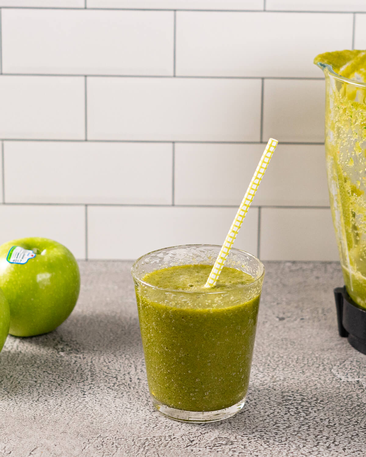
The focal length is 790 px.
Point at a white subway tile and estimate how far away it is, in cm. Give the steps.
Pixel: (257, 43)
Opposite edges: (177, 47), (350, 37)
Size in the image = sqrt((350 - 177)**2 + (47 - 37)**2) = 173 px
True size ~ 17.0 cm
Distance = focal length * true size / size in the image = 790 * 17.0 / 173 = 77.6 cm
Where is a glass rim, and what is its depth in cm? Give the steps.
Pixel: (197, 292)
Opposite edges: (130, 271), (263, 272)
Size in the image = sqrt((263 - 130)**2 + (272 - 271)**2) = 133 px
True size ~ 8.5 cm
Distance = focal length * true size / size in the image = 790 * 8.5 / 133 = 50.5 cm
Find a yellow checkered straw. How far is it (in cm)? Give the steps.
Pixel: (241, 213)
Opposite edges: (208, 286), (274, 139)
Size in the image = sqrt((274 - 208)**2 + (286 - 139)**2) = 161 px
True size ~ 10.3 cm
Distance = focal length * true size / size in the image = 790 * 10.3 / 161 = 50.5 cm
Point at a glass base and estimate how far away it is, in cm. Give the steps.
Pixel: (196, 414)
Opposite edges: (159, 412), (238, 410)
Size in the image = sqrt((238 - 159)**2 + (412 - 410)**2) = 79 px
True size ~ 5.3 cm
Distance = focal length * true size / size in the image = 790 * 5.3 / 79 = 53.0 cm
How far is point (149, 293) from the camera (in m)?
0.511
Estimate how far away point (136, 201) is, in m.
0.815
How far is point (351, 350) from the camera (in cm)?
63.1
